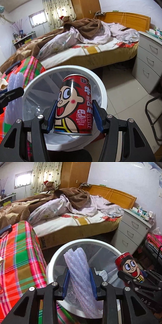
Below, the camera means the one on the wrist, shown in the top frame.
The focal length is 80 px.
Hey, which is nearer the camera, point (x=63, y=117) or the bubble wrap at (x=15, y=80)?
point (x=63, y=117)
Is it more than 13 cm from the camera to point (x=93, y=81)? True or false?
True
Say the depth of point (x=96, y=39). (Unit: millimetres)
707
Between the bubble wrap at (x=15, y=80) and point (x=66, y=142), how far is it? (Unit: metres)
0.155
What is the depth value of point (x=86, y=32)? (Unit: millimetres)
739
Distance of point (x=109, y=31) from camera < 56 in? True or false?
True
